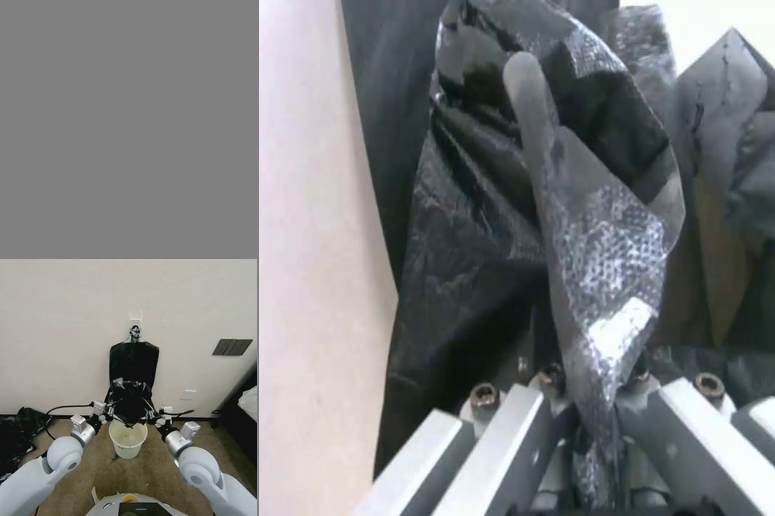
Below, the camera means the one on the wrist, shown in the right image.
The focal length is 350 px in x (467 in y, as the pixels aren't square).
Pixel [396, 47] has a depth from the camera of 29.5 centimetres.
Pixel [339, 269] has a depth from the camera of 39.0 centimetres.
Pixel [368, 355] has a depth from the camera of 43.8 centimetres.
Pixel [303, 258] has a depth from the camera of 37.1 centimetres.
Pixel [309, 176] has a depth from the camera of 34.8 centimetres.
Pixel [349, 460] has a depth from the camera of 47.7 centimetres.
